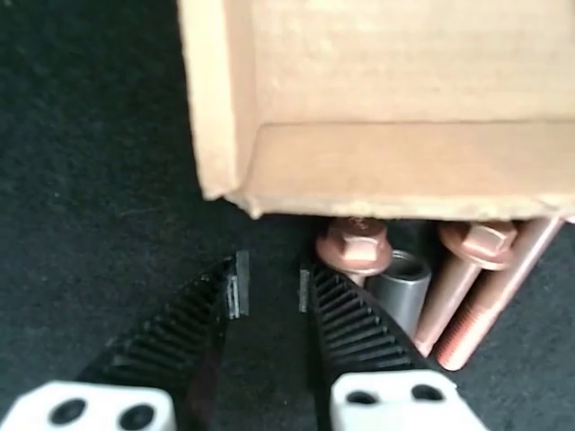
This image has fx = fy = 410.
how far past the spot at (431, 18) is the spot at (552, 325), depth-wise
0.050 metres
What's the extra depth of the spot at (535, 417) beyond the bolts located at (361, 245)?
0.058 metres
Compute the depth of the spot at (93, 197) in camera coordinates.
0.126 metres
